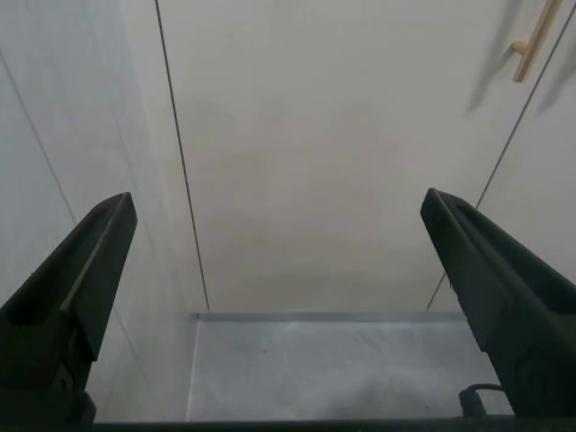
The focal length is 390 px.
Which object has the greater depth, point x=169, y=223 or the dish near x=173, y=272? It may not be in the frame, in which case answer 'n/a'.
n/a
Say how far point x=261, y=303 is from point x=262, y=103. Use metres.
roughly 0.395 m
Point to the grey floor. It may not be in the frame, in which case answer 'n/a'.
x=325, y=367
